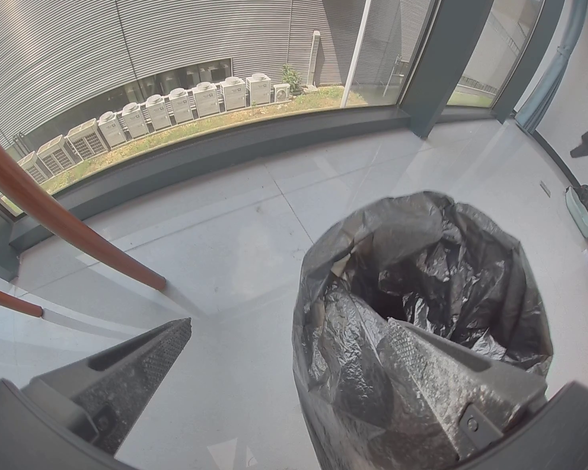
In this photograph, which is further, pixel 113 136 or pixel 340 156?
pixel 340 156

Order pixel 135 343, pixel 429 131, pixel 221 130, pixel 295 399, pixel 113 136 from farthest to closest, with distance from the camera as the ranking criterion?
1. pixel 429 131
2. pixel 221 130
3. pixel 113 136
4. pixel 295 399
5. pixel 135 343

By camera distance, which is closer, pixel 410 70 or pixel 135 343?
pixel 135 343

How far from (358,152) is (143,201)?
2.041 ft

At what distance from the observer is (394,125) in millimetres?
701

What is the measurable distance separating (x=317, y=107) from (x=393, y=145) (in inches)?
11.81

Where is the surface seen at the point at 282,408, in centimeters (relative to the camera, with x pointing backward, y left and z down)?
(-27.6, 1.5, 27.9)

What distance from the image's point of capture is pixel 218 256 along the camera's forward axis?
0.388 meters

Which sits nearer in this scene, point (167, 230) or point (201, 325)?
point (201, 325)

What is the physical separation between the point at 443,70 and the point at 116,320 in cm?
113.3

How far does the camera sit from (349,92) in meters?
0.579

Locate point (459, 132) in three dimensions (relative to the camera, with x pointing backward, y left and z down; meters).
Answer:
(-0.847, -0.884, -0.523)

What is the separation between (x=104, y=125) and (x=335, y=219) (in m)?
0.584

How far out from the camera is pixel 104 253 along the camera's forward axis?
0.190m

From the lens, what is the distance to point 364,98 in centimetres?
62.5

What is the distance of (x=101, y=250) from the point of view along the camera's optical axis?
0.603 ft

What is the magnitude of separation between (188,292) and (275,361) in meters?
0.194

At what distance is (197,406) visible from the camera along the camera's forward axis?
25.7 cm

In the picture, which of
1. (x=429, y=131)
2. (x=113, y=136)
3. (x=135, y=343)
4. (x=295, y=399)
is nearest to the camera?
(x=135, y=343)

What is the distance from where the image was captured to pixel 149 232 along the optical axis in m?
0.391

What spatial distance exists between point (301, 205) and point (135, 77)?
46.7 centimetres

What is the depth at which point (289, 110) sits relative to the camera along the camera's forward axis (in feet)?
1.793

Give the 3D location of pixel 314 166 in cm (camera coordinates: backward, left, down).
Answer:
(-54.4, -5.7, -18.5)
